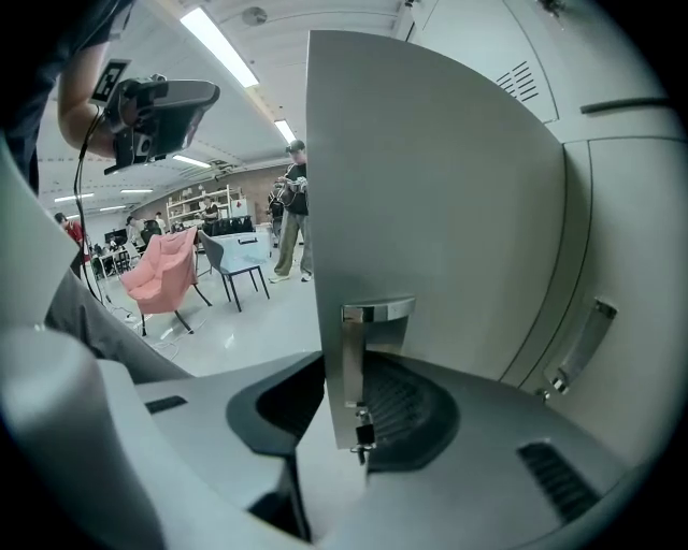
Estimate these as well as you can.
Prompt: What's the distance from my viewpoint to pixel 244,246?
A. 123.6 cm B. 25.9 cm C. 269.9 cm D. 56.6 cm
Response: A. 123.6 cm

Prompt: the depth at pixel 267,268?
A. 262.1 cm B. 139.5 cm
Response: A. 262.1 cm

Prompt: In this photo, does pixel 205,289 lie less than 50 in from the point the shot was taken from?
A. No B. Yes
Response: A. No

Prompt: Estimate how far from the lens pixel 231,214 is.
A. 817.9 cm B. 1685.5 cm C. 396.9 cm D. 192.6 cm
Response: C. 396.9 cm

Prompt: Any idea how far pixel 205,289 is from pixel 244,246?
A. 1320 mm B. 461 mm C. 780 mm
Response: A. 1320 mm

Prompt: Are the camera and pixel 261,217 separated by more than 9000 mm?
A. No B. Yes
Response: A. No

